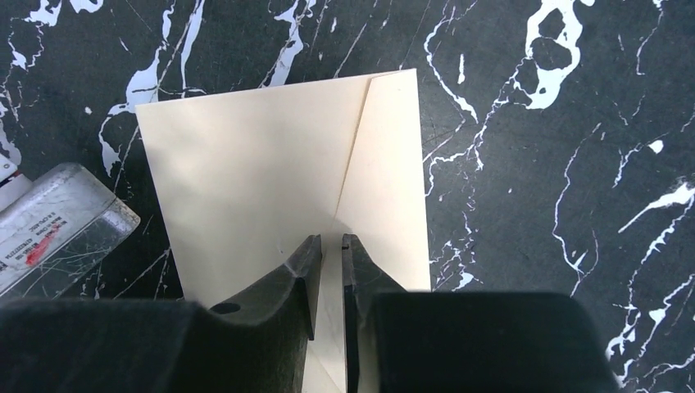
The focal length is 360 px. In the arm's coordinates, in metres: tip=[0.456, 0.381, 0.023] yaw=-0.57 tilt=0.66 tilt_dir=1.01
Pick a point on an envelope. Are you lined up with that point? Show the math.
Envelope: pixel (285, 163)
Spot straight below the gripper: (329, 239)
Error right in the picture: about -0.017 m
Error up in the picture: about 0.033 m
Picture right, in the arm's axes = (cos(yaw), sin(yaw)) = (cos(-0.57), sin(-0.57)) = (0.842, -0.540)
Picture up, in the arm's axes = (-sin(yaw), cos(yaw)) = (0.540, 0.842)
Move = error right * picture right + error up * picture up = -0.017 * (0.842, -0.540) + 0.033 * (0.540, 0.842) = (0.004, 0.037) m
New position = tip + move = (0.456, 0.381) + (0.004, 0.037) = (0.460, 0.418) m
Length of the move = sqrt(0.004^2 + 0.037^2) = 0.037 m
Lined up (within 0.02 m)? 0.037 >= 0.02, so no
